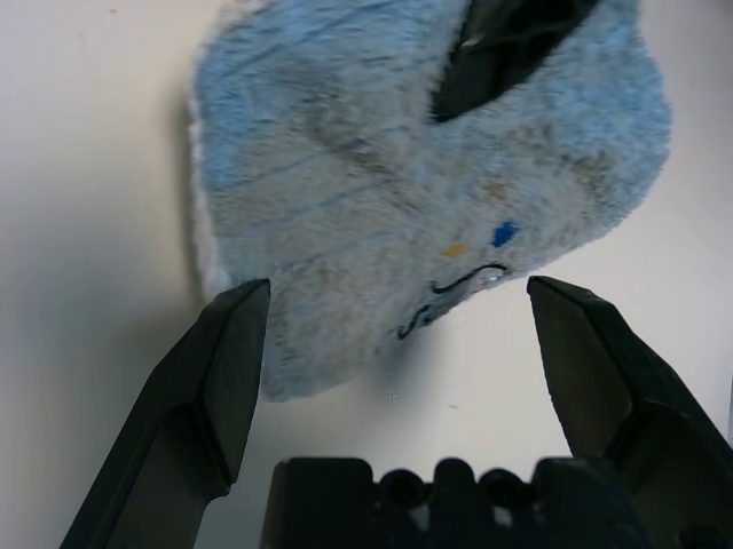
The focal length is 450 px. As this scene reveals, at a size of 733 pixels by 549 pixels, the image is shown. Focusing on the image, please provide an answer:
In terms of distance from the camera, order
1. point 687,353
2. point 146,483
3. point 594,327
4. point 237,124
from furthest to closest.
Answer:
1. point 687,353
2. point 237,124
3. point 594,327
4. point 146,483

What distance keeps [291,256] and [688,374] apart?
0.200 m

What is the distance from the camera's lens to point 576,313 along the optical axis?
0.329 ft

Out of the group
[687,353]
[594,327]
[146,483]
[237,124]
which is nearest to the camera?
[146,483]

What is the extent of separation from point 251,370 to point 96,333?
6.8 centimetres

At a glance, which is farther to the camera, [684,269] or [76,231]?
[684,269]

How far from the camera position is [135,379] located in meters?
0.142

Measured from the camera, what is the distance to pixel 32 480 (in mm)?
128

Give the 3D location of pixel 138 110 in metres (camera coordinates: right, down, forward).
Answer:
(-0.081, -0.059, 0.159)

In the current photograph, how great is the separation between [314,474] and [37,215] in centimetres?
13.6

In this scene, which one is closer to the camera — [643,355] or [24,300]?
[643,355]

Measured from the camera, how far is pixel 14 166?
0.143 meters

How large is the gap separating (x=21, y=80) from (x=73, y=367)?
97mm

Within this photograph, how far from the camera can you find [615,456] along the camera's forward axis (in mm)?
82

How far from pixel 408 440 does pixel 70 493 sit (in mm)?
108

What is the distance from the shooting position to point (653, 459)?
3.06 inches

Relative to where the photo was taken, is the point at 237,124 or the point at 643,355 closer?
the point at 643,355

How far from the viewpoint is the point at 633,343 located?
0.088 metres

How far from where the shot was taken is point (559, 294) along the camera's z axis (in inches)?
4.31

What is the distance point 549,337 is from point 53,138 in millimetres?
166

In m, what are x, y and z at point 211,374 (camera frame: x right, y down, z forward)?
(-0.028, 0.018, 0.082)

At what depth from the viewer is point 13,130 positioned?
14.5 cm

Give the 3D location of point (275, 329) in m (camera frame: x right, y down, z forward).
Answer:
(-0.030, 0.018, 0.150)
